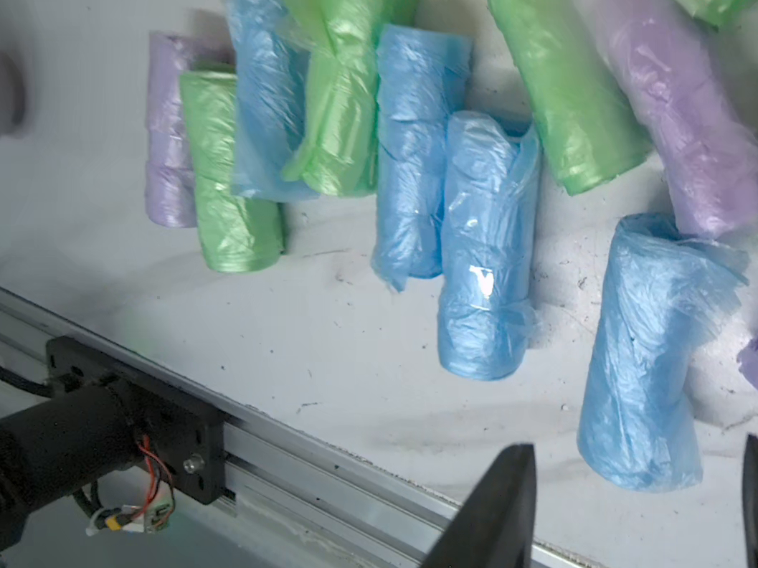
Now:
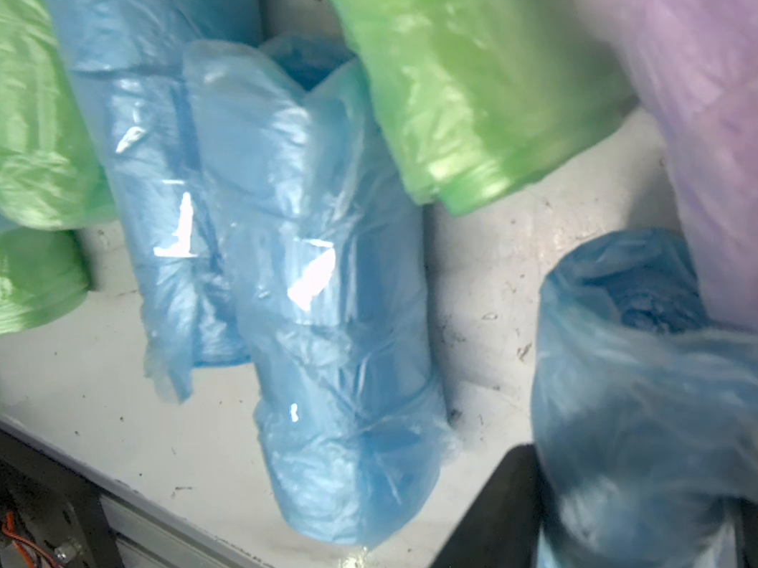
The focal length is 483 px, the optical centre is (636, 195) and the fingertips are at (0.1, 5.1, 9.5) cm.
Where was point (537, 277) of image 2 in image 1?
[596, 236]
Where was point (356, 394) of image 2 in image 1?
[502, 286]
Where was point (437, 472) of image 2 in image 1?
[525, 351]
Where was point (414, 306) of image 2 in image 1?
[529, 250]
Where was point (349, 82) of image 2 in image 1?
[535, 133]
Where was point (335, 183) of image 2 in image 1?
[519, 176]
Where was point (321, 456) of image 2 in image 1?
[478, 321]
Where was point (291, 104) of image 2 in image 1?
[504, 140]
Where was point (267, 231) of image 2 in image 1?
[479, 197]
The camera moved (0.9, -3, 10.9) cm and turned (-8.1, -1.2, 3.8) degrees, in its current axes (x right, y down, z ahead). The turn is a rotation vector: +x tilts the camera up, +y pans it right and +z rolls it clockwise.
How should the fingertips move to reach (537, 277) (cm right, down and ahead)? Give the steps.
Match in image 1: (596, 236)
Lens distortion: small
With the camera's turn undone = (596, 236) rotated by (8.1, 1.2, -3.8) degrees = (607, 170)
Parallax in y = 170 - 277 = -107 px
Pixels from centre = 170 - 195 = -25 px
Depth = (focal length × move down - pixels from centre × move ahead) / parallax = (483 × (-3) - (-25) × 10.9) / (-107) = (-1449 - (-272.5)) / (-107) = -1176.5 / (-107) = 11.0 cm
Right of the camera ≈ -2.3 cm
Down from the camera ≈ 1.7 cm
Offset = (right, down, depth) - fingertips = (-2.3, 1.7, 11.0) - (0.1, 5.1, 9.5) = (-2.4, -3.4, 1.5) cm
Between the fingers? no
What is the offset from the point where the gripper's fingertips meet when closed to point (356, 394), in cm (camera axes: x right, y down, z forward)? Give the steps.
Match in image 1: (502, 286)
Lens distortion: small
With the camera's turn undone = (502, 286) rotated by (8.1, 1.2, -3.8) degrees = (519, 225)
Parallax in y = 225 - 394 = -169 px
Pixels from centre = 225 - 195 = 30 px
Depth = (focal length × move down - pixels from centre × move ahead) / parallax = (483 × (-3) - 30 × 10.9) / (-169) = (-1449 - 327) / (-169) = -1776 / (-169) = 10.5 cm
Right of the camera ≈ -6.1 cm
Down from the camera ≈ 4.0 cm
Offset = (right, down, depth) - fingertips = (-6.1, 4.0, 10.5) - (0.1, 5.1, 9.5) = (-6.2, -1.1, 1.0) cm
Between the fingers? no
